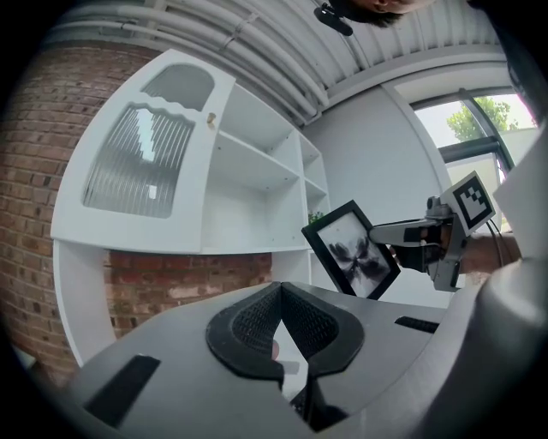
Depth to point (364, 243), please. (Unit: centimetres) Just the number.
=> 18.1
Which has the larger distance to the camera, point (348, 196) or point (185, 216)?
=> point (348, 196)
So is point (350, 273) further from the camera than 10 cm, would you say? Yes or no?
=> Yes.
